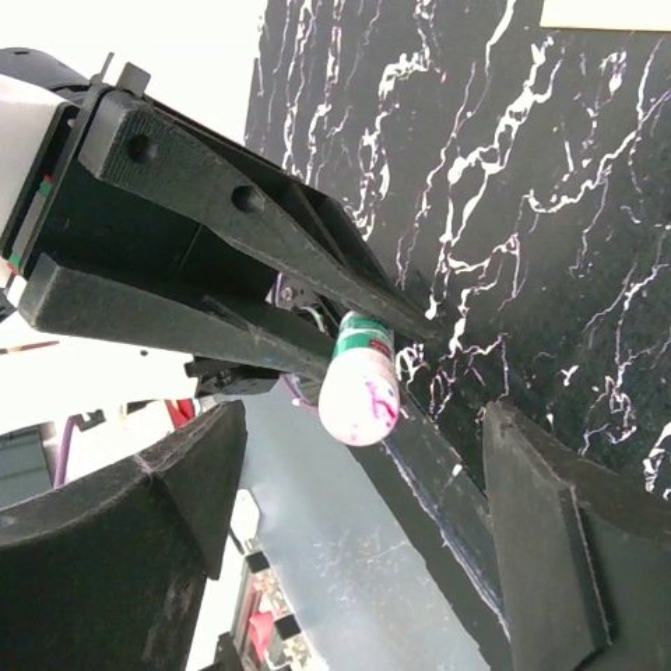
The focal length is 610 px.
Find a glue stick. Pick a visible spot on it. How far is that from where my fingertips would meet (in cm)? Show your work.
Where the fingertips would meet: at (360, 413), depth ~ 14.9 cm
Glue stick: at (359, 387), depth ~ 15.3 cm
Forward = object depth - fingertip depth = 15.3 - 14.9 = 0.4 cm
Right of the fingertips ~ 0.0 cm
Down from the fingertips ~ -0.6 cm
Straight-line distance = sqrt(forward**2 + right**2 + down**2) = sqrt(0.4**2 + 0.0**2 + (-0.6)**2) = 0.7 cm
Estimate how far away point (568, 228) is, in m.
0.350
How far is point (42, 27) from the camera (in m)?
0.581
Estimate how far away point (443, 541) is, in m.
0.504
